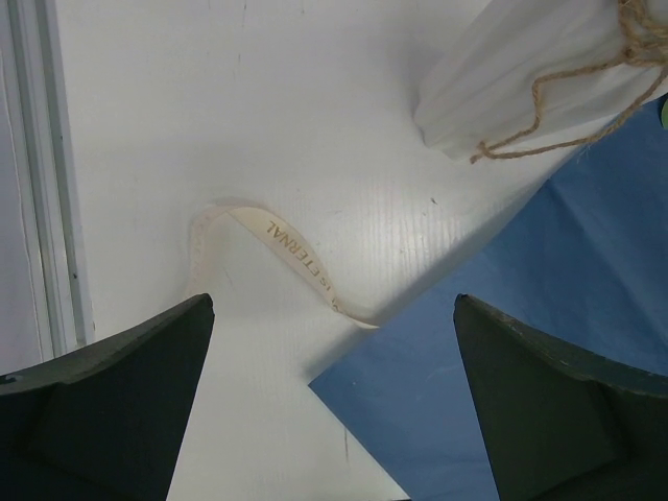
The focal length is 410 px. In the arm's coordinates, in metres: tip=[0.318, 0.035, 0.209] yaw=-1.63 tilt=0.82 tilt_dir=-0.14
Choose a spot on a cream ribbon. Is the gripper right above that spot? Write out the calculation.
Cream ribbon: at (263, 223)
Where the gripper would land: (316, 261)
Error right in the picture ≈ -0.043 m
Error up in the picture ≈ 0.032 m
Picture right, in the arm's axes = (cos(yaw), sin(yaw)) = (cos(-1.63), sin(-1.63)) = (-0.059, -0.998)
Picture up, in the arm's axes = (-sin(yaw), cos(yaw)) = (0.998, -0.059)
Move = error right × picture right + error up × picture up = -0.043 × (-0.059, -0.998) + 0.032 × (0.998, -0.059) = (0.034, 0.041) m
Goal = tip + move = (0.318, 0.035) + (0.034, 0.041) = (0.352, 0.076) m
Length of the move = √(0.034² + 0.041²) = 0.053 m
Lined up (within 0.02 m)? 0.053 ≥ 0.02, so no
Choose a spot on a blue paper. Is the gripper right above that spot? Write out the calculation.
Blue paper: at (576, 266)
Where the gripper would land: (316, 261)
Error right in the picture ≈ 0.229 m
Error up in the picture ≈ -0.006 m
Picture right, in the arm's axes = (cos(yaw), sin(yaw)) = (cos(-1.63), sin(-1.63)) = (-0.059, -0.998)
Picture up, in the arm's axes = (-sin(yaw), cos(yaw)) = (0.998, -0.059)
Move = error right × picture right + error up × picture up = 0.229 × (-0.059, -0.998) + (-0.006) × (0.998, -0.059) = (-0.019, -0.228) m
Goal = tip + move = (0.318, 0.035) + (-0.019, -0.228) = (0.299, -0.193) m
Length of the move = √((-0.019)² + (-0.228)²) = 0.229 m
Lined up (within 0.02 m)? 0.229 ≥ 0.02, so no
